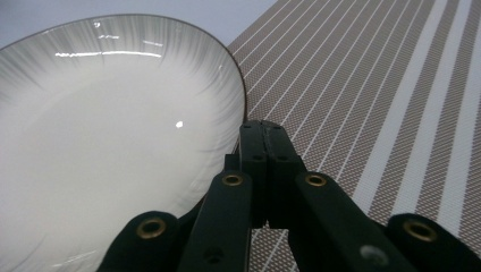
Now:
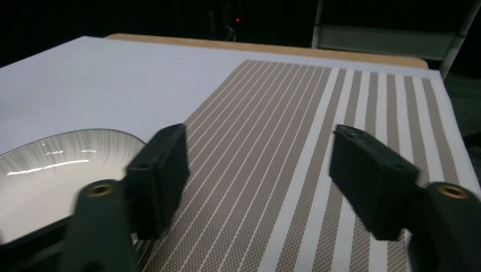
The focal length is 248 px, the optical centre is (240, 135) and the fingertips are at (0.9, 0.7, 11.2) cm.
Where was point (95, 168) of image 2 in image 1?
[150, 64]
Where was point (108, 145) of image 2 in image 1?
[167, 38]
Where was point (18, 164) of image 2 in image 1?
[60, 45]
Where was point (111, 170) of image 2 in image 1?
[169, 70]
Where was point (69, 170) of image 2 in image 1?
[120, 63]
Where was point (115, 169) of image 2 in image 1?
[174, 69]
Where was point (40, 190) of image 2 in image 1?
[86, 80]
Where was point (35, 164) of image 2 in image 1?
[80, 48]
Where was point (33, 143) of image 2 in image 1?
[77, 21]
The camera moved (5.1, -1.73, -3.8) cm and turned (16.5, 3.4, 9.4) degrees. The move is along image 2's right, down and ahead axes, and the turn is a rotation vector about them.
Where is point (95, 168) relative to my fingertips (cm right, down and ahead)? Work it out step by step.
Match in image 1: (150, 64)
Lens distortion: small
Corrected for the turn = (150, 64) rotated by (-16.5, -3.4, -9.4) degrees = (131, 153)
Shift in x = 131 − 95 = 36 px
Pixels from centre = 131 − 240 = -109 px
Depth = (focal length × move right − pixels from centre × move ahead) ÷ shift = (248 × 5.1 − (-109) × (-3.8)) ÷ 36 = (1264.8 − 414.2) ÷ 36 = 850.6 ÷ 36 = 23.6 cm
Right of the camera = (x − centre x) × depth ÷ focal length = (95 − 240) × 23.6 ÷ 248 = -13.8 cm
Down from the camera = (y − centre y) × depth ÷ focal length = (168 − 135) × 23.6 ÷ 248 = 3.1 cm
Offset = (right, down, depth) − fingertips = (-13.8, 3.1, 23.6) − (0.9, 0.7, 11.2) = (-14.7, 2.4, 12.4) cm
Would closing now pinch that exact spot? no
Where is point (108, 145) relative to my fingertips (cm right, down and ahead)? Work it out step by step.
Match in image 1: (167, 38)
Lens distortion: small
Corrected for the turn = (167, 38) rotated by (-16.5, -3.4, -9.4) degrees = (147, 126)
Shift in x = 147 − 108 = 39 px
Pixels from centre = 147 − 240 = -93 px
Depth = (focal length × move right − pixels from centre × move ahead) ÷ shift = (248 × 5.1 − (-93) × (-3.8)) ÷ 39 = (1264.8 − 353.4) ÷ 39 = 911.4 ÷ 39 = 23.4 cm
Right of the camera = (x − centre x) × depth ÷ focal length = (108 − 240) × 23.4 ÷ 248 = -12.5 cm
Down from the camera = (y − centre y) × depth ÷ focal length = (145 − 135) × 23.4 ÷ 248 = 0.9 cm
Offset = (right, down, depth) − fingertips = (-12.5, 0.9, 23.4) − (0.9, 0.7, 11.2) = (-13.4, 0.2, 12.2) cm
Would closing now pinch that exact spot? no
